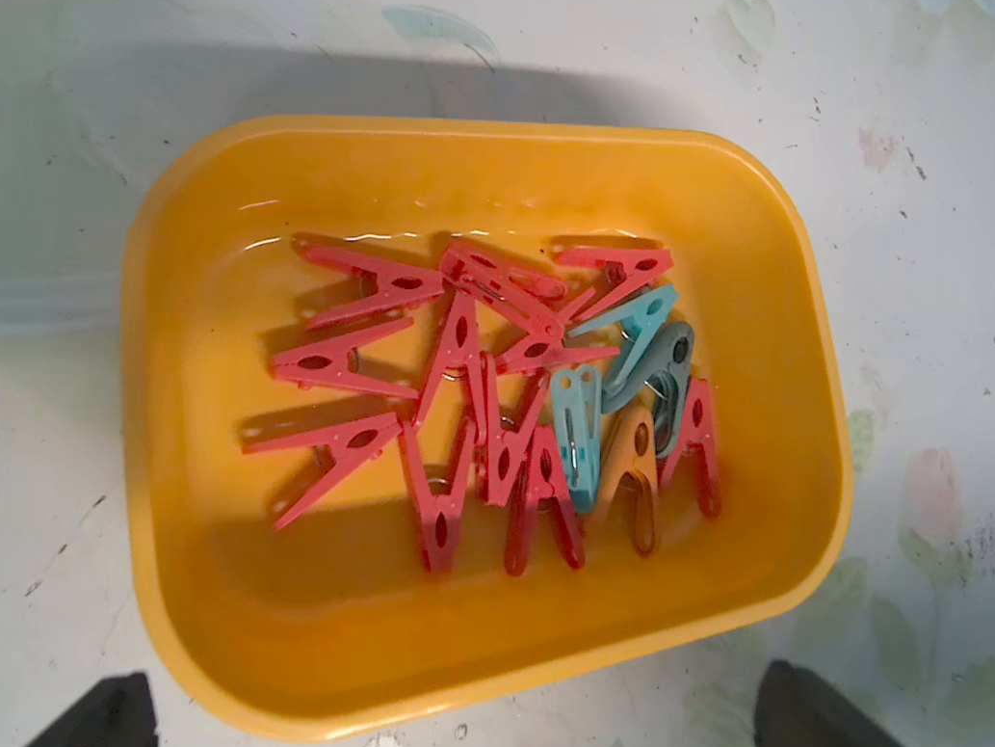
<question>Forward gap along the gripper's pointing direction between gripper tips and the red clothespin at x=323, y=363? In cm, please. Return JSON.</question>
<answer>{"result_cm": 14.8}</answer>
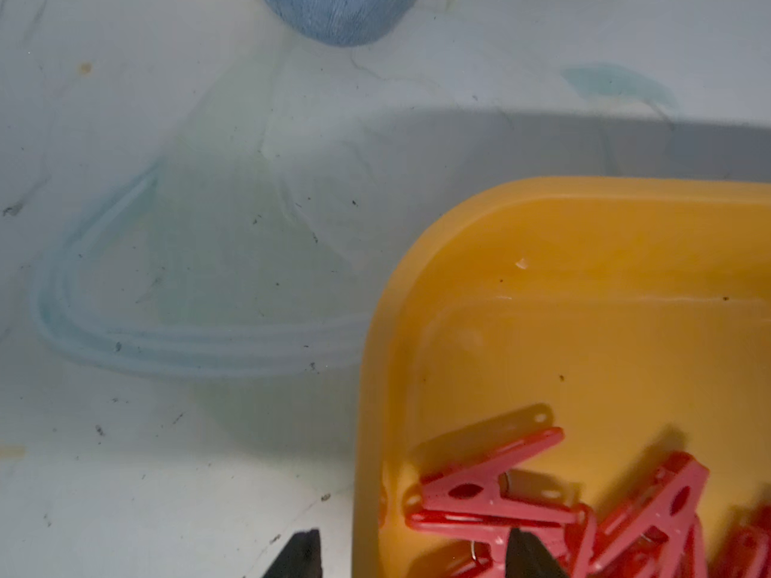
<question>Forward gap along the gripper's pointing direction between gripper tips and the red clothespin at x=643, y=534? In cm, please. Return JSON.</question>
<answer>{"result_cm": 3.5}</answer>
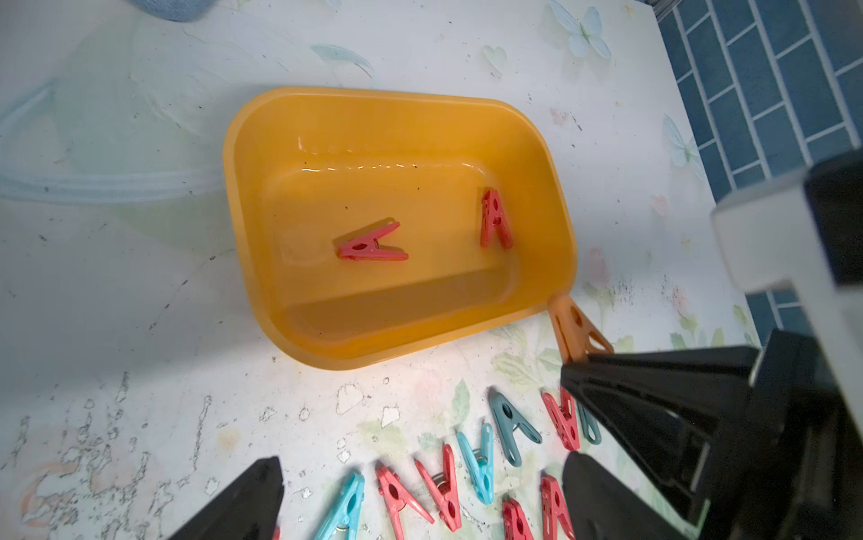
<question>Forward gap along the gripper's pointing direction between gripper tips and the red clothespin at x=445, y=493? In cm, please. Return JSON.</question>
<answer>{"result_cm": 7.8}</answer>
